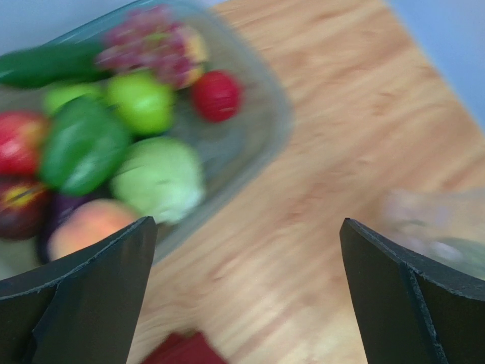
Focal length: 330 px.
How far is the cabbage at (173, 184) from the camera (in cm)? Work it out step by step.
Real size ≈ 9.0 cm
Opposite edges: (126, 158), (201, 200)
Size in pixels = √((201 - 126)² + (200 - 158)²) = 86 px
Depth = focal length · real size / size in pixels = 330 · 9.0 / 86 = 34.5 cm
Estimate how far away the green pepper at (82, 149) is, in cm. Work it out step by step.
Real size ≈ 9.2 cm
Opposite edges: (62, 192), (104, 104)
Size in pixels = √((104 - 62)² + (192 - 104)²) = 98 px
Depth = focal length · real size / size in pixels = 330 · 9.2 / 98 = 31.0 cm
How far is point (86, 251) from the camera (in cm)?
10.0
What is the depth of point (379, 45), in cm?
59.0
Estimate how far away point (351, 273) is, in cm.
13.2
